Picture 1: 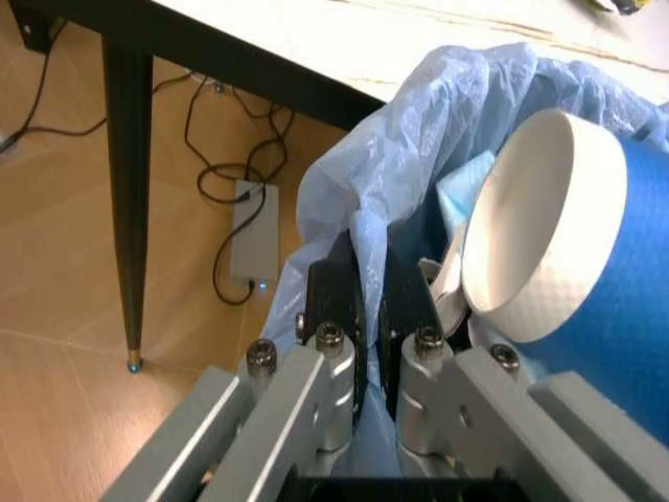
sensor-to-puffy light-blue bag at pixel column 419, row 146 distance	14 cm
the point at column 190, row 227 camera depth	99 cm
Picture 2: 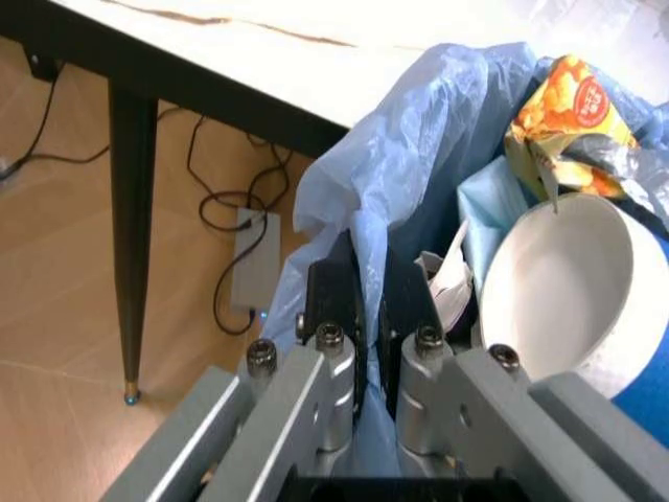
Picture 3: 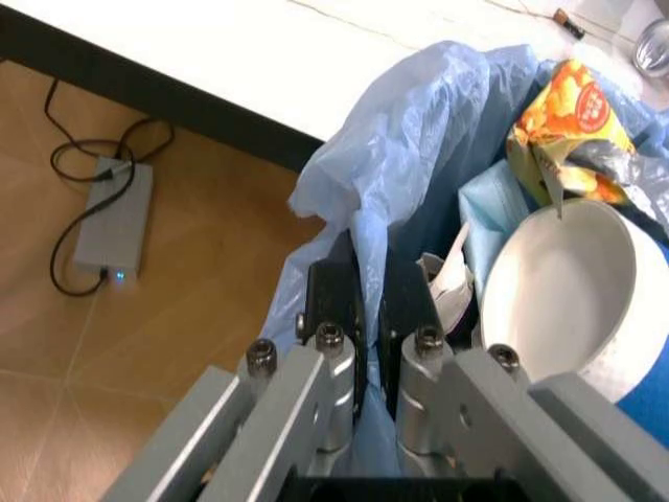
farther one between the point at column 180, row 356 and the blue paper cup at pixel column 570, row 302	the point at column 180, row 356
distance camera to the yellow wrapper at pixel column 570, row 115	14 cm
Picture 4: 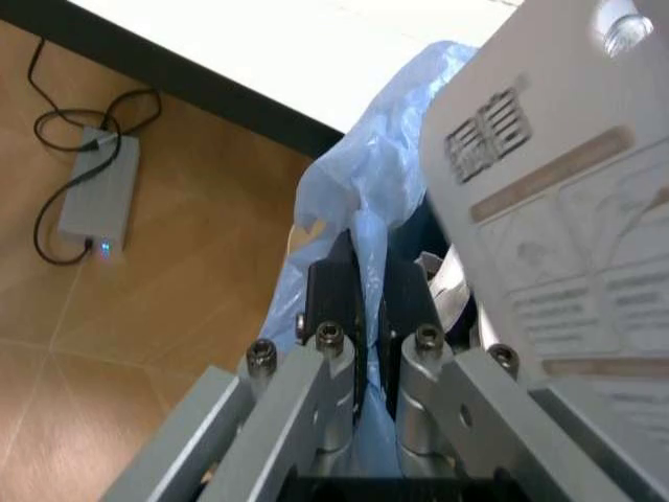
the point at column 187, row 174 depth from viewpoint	103 cm
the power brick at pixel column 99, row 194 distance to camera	88 cm
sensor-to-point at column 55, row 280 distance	81 cm
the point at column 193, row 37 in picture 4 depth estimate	22 cm
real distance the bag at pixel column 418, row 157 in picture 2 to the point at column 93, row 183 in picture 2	113 cm
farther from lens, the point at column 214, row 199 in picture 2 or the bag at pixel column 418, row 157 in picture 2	the point at column 214, row 199 in picture 2
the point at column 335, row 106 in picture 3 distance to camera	23 cm
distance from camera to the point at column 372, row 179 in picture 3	12 cm
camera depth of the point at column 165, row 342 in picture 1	86 cm
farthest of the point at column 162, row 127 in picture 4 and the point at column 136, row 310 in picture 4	the point at column 162, row 127 in picture 4
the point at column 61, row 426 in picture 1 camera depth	74 cm
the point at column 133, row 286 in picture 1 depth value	59 cm
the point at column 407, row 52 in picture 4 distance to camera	31 cm
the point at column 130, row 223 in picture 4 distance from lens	92 cm
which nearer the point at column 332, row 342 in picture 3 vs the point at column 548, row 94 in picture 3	the point at column 332, row 342 in picture 3
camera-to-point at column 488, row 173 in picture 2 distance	16 cm
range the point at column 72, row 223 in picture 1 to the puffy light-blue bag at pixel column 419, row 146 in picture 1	105 cm
